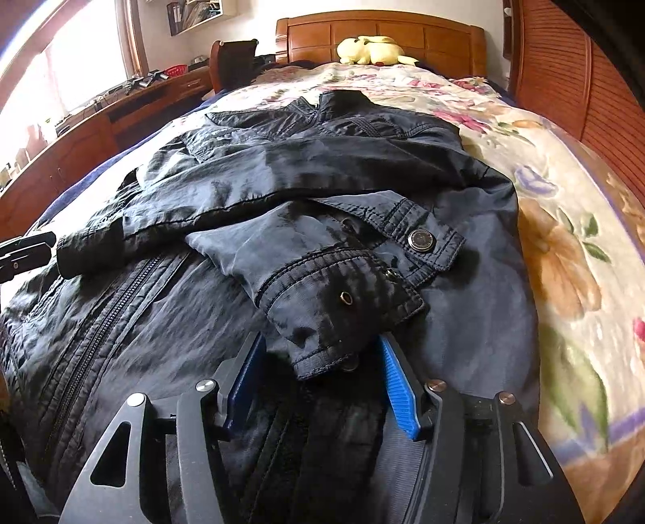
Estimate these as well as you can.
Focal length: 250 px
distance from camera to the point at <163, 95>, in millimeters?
around 1029mm
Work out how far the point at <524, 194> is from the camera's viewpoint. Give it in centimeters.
around 22.2cm
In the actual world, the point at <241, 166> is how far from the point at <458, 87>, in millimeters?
around 1228mm
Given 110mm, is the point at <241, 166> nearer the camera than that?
nope
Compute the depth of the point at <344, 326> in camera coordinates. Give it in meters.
around 0.102m
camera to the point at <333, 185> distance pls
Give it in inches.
around 6.8in
